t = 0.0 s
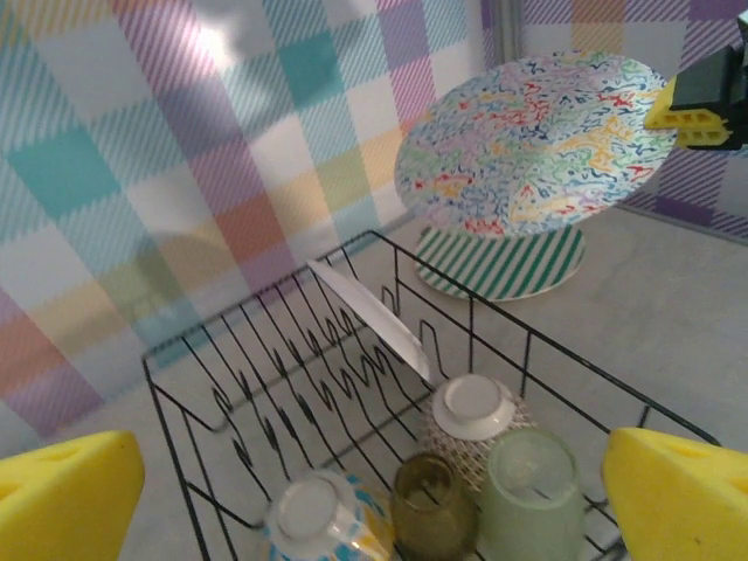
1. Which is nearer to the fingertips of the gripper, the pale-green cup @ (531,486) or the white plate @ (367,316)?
pale-green cup
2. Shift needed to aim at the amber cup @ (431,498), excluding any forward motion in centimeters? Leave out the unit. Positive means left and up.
(-5, -23)
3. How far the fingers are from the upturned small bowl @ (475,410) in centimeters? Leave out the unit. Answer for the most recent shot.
33
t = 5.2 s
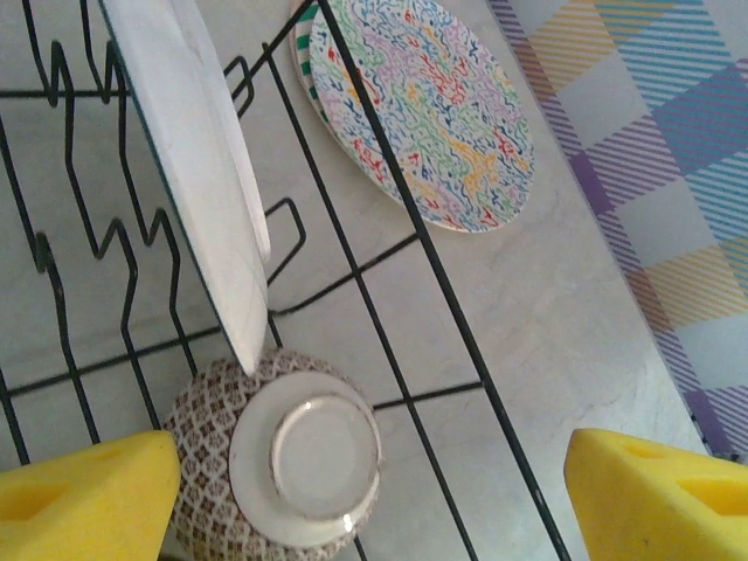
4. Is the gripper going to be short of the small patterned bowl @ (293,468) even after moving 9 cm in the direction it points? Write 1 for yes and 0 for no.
0
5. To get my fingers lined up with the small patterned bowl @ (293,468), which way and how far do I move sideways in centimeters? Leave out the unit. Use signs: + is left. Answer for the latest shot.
3
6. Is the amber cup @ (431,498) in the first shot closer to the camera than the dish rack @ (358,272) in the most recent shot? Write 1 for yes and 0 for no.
0
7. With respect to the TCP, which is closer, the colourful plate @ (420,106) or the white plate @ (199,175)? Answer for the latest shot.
white plate
